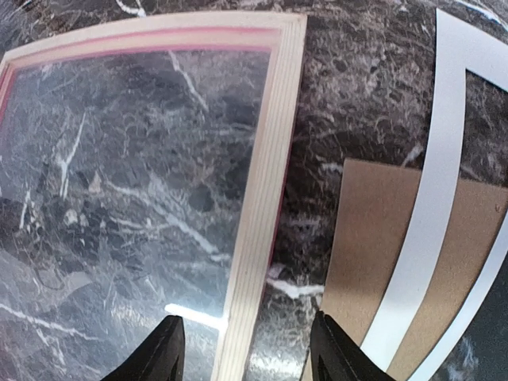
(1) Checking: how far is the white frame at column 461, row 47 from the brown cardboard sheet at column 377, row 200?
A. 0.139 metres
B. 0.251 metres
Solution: A
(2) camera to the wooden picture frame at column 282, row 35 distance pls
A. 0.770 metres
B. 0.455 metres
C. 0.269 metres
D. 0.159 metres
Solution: D
